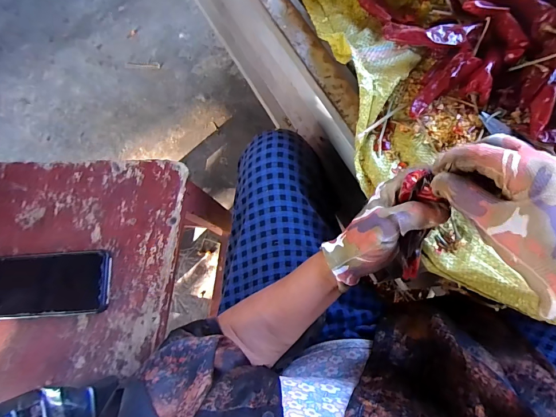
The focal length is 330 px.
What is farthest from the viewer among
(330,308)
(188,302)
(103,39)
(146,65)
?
(103,39)

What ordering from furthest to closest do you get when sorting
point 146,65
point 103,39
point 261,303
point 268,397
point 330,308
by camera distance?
point 103,39 → point 146,65 → point 330,308 → point 261,303 → point 268,397

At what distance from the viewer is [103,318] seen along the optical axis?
43.8cm

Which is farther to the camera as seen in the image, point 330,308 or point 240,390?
point 330,308

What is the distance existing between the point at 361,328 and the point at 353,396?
5.02 inches

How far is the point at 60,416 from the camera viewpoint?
1.114 ft

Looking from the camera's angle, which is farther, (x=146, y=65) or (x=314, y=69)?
(x=146, y=65)

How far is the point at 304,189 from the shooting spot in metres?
0.436

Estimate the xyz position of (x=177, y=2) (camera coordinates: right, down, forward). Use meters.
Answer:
(-0.340, -0.713, 1.189)

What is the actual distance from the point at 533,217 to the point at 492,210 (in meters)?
0.024

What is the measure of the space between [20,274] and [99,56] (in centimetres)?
113.1

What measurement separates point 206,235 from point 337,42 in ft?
2.272

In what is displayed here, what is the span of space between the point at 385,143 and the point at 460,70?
0.105m

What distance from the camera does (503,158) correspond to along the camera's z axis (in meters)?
0.207

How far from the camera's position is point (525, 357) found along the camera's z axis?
37.1 cm

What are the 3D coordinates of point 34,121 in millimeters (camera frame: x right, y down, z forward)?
(-891, -323, 1333)

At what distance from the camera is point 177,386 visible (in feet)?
0.934

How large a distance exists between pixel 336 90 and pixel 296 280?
0.234 meters

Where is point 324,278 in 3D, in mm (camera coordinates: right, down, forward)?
(46, 67, 314)

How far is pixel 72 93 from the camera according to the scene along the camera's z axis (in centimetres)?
129.1

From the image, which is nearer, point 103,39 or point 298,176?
point 298,176

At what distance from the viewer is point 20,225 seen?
48.2cm

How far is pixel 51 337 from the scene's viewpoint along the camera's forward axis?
0.436 meters
